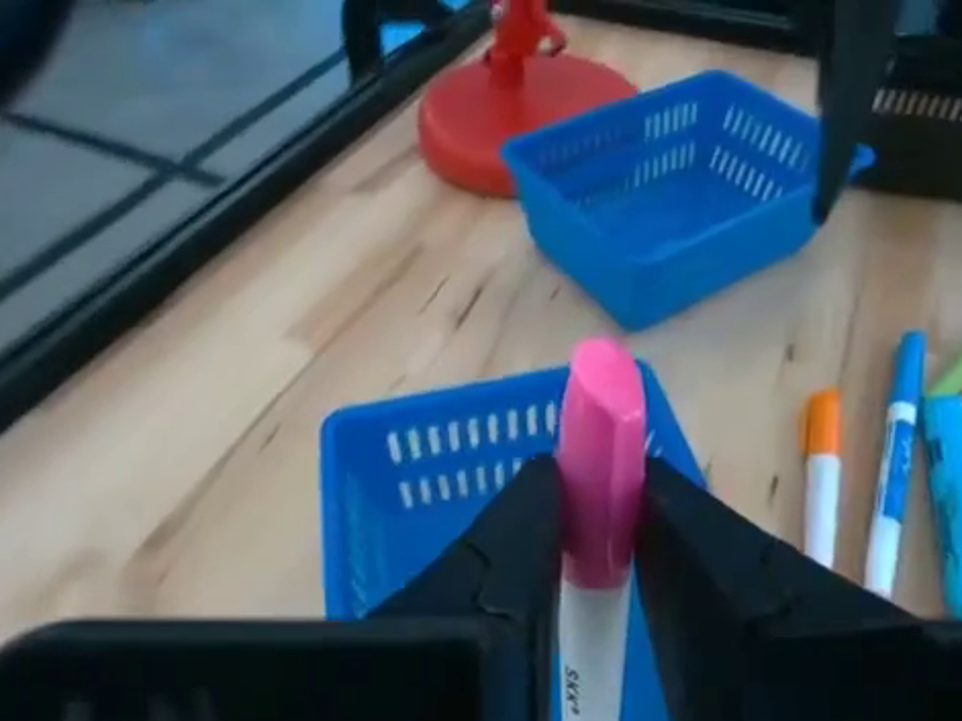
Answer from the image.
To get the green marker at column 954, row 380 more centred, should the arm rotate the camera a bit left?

no

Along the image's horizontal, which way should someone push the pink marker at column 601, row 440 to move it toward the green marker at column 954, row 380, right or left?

right

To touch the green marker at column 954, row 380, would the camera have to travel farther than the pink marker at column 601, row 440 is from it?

yes

